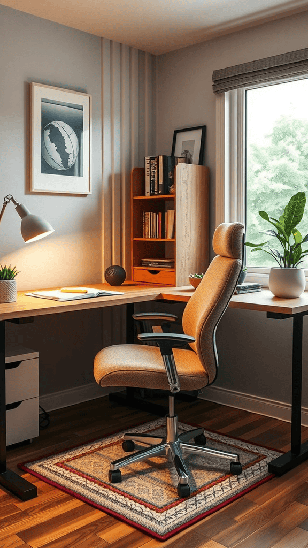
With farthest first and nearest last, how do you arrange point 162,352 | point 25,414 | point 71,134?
point 71,134 → point 25,414 → point 162,352

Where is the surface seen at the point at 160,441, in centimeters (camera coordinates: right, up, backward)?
(3, -79, -244)

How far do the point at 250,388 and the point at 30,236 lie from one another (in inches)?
66.6

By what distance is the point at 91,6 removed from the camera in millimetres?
2893

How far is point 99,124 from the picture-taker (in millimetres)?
3408

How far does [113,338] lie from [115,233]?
2.41 feet

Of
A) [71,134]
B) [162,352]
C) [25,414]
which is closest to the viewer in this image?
[162,352]

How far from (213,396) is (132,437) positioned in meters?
1.08

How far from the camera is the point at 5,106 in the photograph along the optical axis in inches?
115

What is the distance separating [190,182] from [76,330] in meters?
1.21

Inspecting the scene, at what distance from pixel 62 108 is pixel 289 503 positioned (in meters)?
2.47

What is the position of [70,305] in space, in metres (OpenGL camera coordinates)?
(-0.39, -0.15, -2.44)

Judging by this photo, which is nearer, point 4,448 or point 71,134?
point 4,448

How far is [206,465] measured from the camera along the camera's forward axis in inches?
96.7

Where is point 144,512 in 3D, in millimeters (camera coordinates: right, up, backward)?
(-37, -940, -2049)

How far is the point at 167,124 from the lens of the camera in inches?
146

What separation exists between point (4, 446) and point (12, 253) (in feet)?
3.71

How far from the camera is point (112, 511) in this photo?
2059mm

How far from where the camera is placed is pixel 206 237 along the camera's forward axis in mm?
3475

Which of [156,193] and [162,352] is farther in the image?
[156,193]

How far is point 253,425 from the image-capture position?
3033 mm

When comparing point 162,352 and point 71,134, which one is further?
point 71,134

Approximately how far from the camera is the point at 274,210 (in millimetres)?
3197
